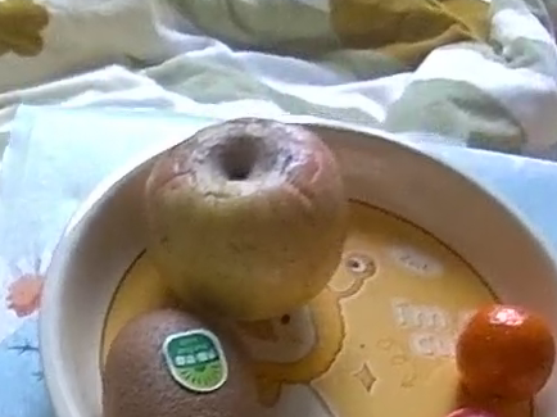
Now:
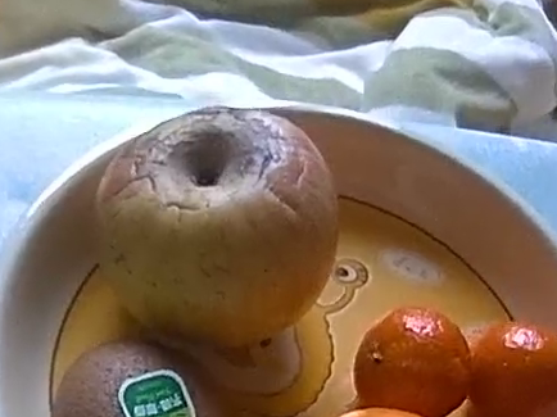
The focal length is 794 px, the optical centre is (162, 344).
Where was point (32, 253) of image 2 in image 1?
[89, 236]
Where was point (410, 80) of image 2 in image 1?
[426, 107]
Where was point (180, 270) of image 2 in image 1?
[214, 247]
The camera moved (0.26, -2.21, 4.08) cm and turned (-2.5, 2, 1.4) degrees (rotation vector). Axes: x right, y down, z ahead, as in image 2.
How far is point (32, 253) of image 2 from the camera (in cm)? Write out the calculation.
Same point in image 1: (89, 236)
Lens distortion: small
Without the rotation = (89, 236) rotated by (2.5, -2, -1.4) degrees = (57, 202)
Shift in y = 202 − 253 = -51 px
Pixels from centre = 202 − 344 = -142 px
Depth = (focal length × move down − pixels from centre × move ahead) ÷ shift = (794 × (-2.21) − (-142) × 4.08) ÷ (-51) = (-1754.74 − (-579.36)) ÷ (-51) = -1175.38 ÷ (-51) = 23.0 cm
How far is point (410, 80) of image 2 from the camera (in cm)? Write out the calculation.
Same point in image 1: (426, 107)
Lens distortion: too large to triangulate
Depth ≈ 50.2 cm
